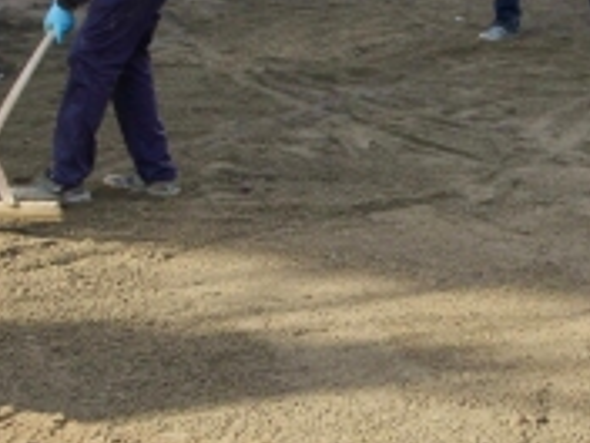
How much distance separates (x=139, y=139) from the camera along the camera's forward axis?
8.61m

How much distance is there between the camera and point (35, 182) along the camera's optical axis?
8.53 metres

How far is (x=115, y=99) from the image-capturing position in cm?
852

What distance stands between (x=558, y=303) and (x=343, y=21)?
555cm

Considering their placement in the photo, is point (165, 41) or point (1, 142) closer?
point (1, 142)

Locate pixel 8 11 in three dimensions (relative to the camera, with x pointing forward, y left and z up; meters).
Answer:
(12.48, 1.66, 1.22)

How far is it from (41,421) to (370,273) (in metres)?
1.89

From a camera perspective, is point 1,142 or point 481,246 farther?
point 1,142

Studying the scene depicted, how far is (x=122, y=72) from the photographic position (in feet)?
27.6

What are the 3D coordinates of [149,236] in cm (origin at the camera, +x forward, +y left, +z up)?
(800, 54, -6)

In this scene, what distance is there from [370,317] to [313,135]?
9.62ft

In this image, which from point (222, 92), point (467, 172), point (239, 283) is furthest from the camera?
point (222, 92)

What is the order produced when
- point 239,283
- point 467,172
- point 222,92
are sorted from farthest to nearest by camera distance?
1. point 222,92
2. point 467,172
3. point 239,283

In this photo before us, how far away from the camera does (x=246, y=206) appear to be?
27.8 feet

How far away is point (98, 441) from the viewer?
226 inches

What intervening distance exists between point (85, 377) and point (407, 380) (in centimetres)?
96

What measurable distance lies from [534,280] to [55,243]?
178 cm

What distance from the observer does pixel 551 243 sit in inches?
311

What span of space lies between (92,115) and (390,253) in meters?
1.34

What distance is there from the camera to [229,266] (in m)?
7.58

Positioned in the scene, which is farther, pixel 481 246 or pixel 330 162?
pixel 330 162

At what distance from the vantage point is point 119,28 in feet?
27.2

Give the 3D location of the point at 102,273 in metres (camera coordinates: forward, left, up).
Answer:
(7.49, 0.67, -0.18)
